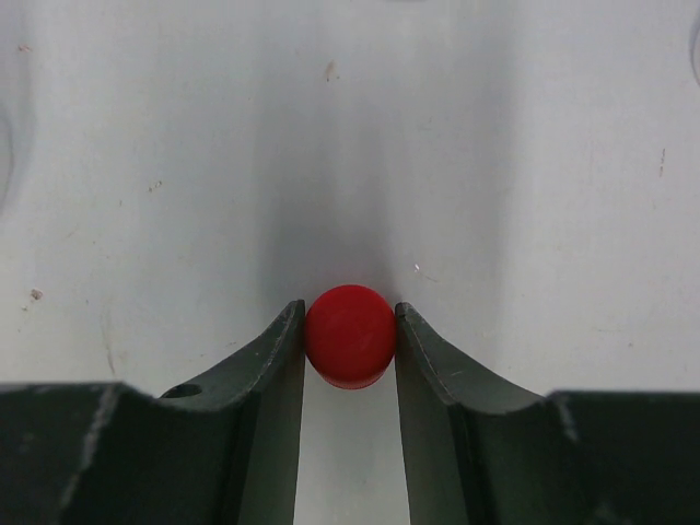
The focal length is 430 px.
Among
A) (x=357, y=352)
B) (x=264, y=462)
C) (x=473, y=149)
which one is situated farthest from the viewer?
(x=473, y=149)

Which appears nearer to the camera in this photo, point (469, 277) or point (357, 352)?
point (357, 352)

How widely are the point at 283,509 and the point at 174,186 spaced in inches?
4.32

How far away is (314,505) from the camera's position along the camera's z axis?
0.523 feet

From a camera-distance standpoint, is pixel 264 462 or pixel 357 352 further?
pixel 357 352

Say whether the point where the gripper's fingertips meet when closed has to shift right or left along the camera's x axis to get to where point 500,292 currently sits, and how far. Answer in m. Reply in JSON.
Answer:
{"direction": "right", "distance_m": 0.053}

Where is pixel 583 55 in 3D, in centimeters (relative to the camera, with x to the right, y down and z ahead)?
(7.8, -7.2, 14.4)

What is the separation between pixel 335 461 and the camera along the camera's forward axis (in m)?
0.158

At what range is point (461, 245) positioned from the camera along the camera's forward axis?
15.0 cm

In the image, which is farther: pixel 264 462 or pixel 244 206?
pixel 244 206

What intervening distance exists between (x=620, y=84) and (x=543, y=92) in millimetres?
27

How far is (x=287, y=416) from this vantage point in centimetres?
10.0

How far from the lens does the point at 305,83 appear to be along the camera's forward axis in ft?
0.481

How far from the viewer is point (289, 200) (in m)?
0.150

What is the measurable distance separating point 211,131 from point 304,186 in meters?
0.038

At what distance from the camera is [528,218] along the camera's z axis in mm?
149

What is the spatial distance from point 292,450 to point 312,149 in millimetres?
96

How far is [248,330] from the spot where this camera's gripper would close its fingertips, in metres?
0.038

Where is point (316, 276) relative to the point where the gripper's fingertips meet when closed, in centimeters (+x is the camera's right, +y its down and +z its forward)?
(-1.2, -1.3, 0.2)

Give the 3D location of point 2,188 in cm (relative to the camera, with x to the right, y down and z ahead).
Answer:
(-12.6, -2.7, 15.1)

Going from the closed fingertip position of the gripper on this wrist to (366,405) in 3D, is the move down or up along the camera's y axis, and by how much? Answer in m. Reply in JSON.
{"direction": "down", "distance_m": 0.034}

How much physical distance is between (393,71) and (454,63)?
0.069ft

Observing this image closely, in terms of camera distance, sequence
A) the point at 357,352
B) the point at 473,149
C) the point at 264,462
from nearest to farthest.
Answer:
the point at 264,462 < the point at 357,352 < the point at 473,149

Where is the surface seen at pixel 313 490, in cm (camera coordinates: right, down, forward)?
(-1.6, 8.4, 15.9)

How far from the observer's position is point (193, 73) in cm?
14.7

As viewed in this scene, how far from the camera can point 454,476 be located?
0.062 m

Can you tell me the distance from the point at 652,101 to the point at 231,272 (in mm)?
158
